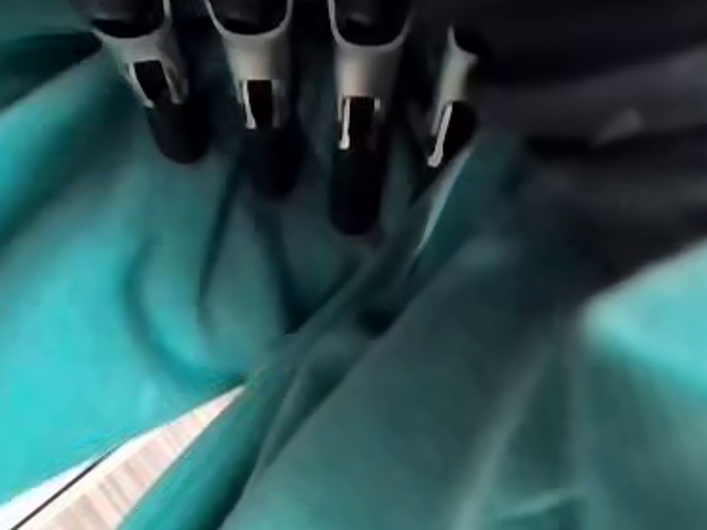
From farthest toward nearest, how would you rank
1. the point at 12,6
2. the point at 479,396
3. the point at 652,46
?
the point at 12,6, the point at 479,396, the point at 652,46

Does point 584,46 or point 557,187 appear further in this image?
point 557,187

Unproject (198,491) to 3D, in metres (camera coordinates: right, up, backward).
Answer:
(-0.022, -0.032, -0.077)

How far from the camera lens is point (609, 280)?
0.080m

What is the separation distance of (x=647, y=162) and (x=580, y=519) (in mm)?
44

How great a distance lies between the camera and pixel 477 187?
8.5cm

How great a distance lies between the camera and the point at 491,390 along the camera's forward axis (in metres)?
0.076

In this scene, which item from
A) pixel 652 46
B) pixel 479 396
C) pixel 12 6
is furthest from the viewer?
pixel 12 6

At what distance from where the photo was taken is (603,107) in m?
0.062

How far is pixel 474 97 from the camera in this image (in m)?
0.067

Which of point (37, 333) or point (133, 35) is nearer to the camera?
point (133, 35)

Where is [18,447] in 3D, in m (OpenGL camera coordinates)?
(-0.071, -0.038, -0.116)

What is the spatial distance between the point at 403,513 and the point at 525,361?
0.026 metres

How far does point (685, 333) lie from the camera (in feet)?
0.202

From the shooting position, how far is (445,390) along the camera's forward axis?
7.6 cm

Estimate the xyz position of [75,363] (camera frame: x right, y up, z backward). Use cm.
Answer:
(-5.7, -2.0, -11.3)

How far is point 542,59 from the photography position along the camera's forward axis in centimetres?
5.8

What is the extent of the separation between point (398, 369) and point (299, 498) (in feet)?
0.070

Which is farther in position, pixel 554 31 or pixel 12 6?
pixel 12 6

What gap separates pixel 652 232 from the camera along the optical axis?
75mm

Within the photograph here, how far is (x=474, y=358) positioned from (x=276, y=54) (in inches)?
2.06

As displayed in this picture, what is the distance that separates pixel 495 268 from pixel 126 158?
7.3 cm
